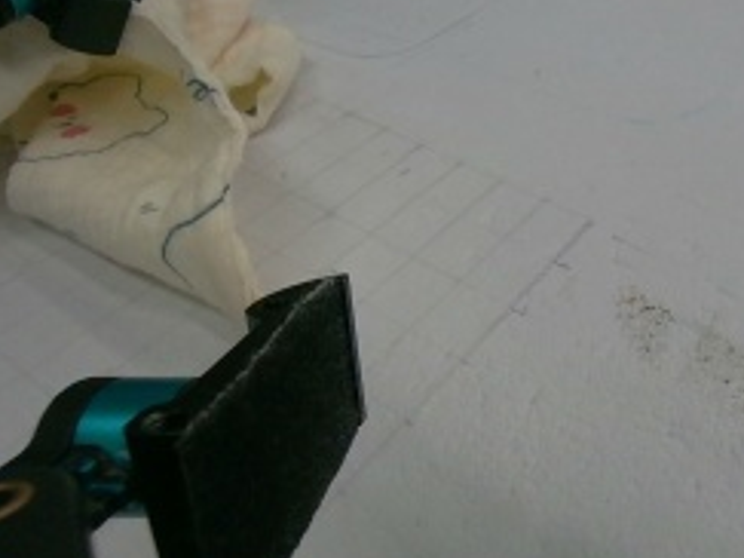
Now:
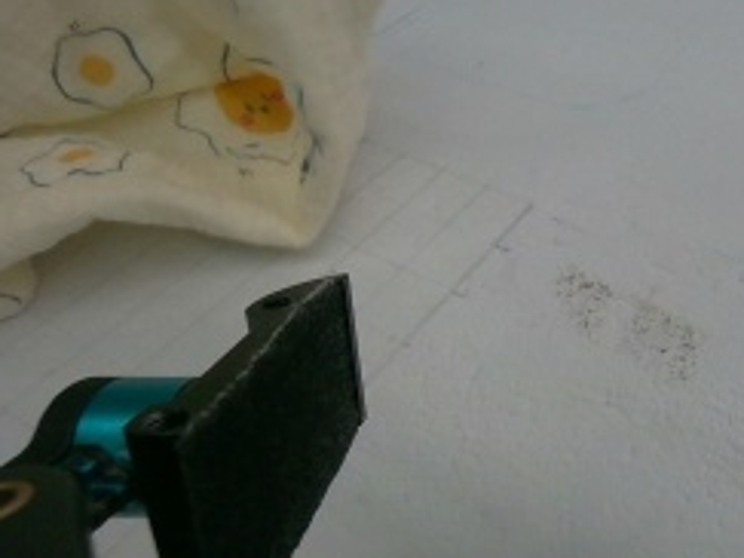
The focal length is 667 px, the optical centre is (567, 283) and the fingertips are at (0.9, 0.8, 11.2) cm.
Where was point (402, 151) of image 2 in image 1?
[459, 160]
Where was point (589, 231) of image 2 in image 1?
[650, 251]
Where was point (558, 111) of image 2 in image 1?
[618, 125]
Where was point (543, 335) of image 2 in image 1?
[604, 359]
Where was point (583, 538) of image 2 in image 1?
out of view
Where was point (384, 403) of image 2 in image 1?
[442, 422]
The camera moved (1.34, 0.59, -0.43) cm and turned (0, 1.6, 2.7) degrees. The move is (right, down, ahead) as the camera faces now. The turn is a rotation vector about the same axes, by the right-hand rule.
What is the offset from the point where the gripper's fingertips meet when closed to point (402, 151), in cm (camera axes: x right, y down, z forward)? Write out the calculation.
In image 1: (459, 160)
Lens distortion: small
Without the rotation = (459, 160) rotated by (0, -1.6, -2.7) degrees = (434, 165)
Shift in x = 434 - 402 = 32 px
Pixels from centre = 434 - 567 = -133 px
Depth = (focal length · move right - pixels from centre · move ahead) / shift = (667 · 1.34 - (-133) · (-0.43)) / 32 = (893.78 - 57.19) / 32 = 836.59 / 32 = 26.1 cm
Right of the camera = (x - centre x) · depth / focal length = (402 - 567) · 26.1 / 667 = -6.5 cm
Down from the camera = (y - centre y) · depth / focal length = (151 - 283) · 26.1 / 667 = -5.2 cm
Offset = (right, down, depth) - fingertips = (-6.5, -5.2, 26.1) - (0.9, 0.8, 11.2) = (-7.4, -6.0, 14.9) cm
Is that point where the fingertips would close? no
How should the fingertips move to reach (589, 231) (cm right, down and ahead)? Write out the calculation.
In image 1: (650, 251)
Lens distortion: small
Without the rotation = (650, 251) rotated by (0, -1.6, -2.7) degrees = (630, 248)
Shift in x = 630 - 589 = 41 px
Pixels from centre = 630 - 567 = 63 px
Depth = (focal length · move right - pixels from centre · move ahead) / shift = (667 · 1.34 - 63 · (-0.43)) / 41 = (893.78 - (-27.09)) / 41 = 920.87 / 41 = 22.5 cm
Right of the camera = (x - centre x) · depth / focal length = (589 - 567) · 22.5 / 667 = 0.7 cm
Down from the camera = (y - centre y) · depth / focal length = (231 - 283) · 22.5 / 667 = -1.8 cm
Offset = (right, down, depth) - fingertips = (0.7, -1.8, 22.5) - (0.9, 0.8, 11.2) = (-0.2, -2.6, 11.3) cm
Is that point where the fingertips would close? no
